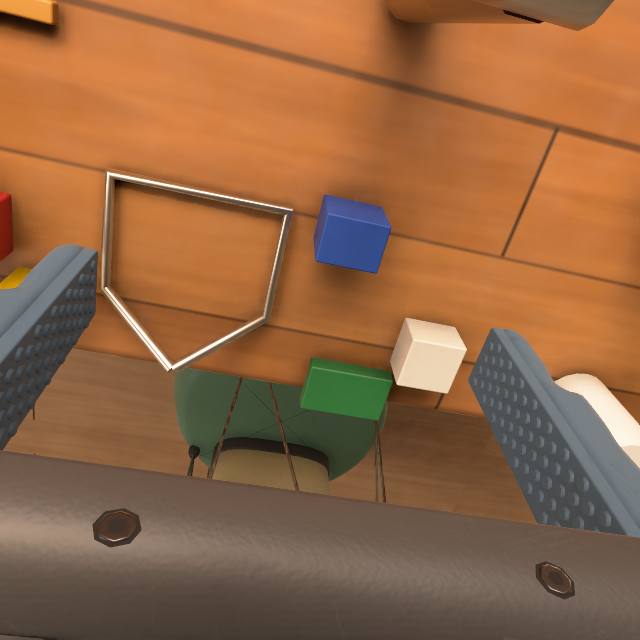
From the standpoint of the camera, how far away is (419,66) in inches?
15.27

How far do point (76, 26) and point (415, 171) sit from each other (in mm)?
264

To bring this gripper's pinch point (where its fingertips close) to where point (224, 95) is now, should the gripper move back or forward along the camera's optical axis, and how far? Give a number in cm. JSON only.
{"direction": "forward", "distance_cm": 23.9}

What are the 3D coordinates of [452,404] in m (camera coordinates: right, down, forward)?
(0.135, 0.086, 0.542)

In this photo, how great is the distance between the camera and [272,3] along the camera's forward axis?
36.5 cm

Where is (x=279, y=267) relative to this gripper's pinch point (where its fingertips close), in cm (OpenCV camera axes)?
(-2.8, -4.4, 29.8)

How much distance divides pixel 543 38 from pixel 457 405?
0.331 m

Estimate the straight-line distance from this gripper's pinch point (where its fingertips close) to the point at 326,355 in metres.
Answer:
0.356

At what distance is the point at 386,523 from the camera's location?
6.5 centimetres

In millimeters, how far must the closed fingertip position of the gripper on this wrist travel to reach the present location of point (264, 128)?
293

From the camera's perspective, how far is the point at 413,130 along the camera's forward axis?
1.344 feet

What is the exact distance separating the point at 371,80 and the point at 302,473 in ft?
3.234

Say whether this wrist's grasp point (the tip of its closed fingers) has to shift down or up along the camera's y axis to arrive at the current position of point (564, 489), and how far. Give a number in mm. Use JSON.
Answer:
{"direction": "down", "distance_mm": 35}

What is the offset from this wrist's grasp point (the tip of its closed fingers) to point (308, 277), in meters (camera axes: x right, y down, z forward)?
(-0.004, -0.037, 0.314)

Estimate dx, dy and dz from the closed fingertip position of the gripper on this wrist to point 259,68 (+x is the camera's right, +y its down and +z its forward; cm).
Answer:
(-3.7, -18.1, 23.2)

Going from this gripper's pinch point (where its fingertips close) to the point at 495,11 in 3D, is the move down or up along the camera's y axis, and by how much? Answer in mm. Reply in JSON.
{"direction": "up", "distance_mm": 106}

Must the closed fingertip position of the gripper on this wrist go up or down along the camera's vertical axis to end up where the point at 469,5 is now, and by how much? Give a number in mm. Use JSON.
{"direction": "up", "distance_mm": 120}

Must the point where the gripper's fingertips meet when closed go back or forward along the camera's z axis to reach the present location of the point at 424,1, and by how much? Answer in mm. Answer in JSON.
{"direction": "forward", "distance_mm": 109}

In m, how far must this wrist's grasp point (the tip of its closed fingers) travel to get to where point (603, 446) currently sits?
0.082

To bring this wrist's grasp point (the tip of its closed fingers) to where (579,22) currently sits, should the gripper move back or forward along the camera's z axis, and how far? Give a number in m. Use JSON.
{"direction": "forward", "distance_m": 0.020}
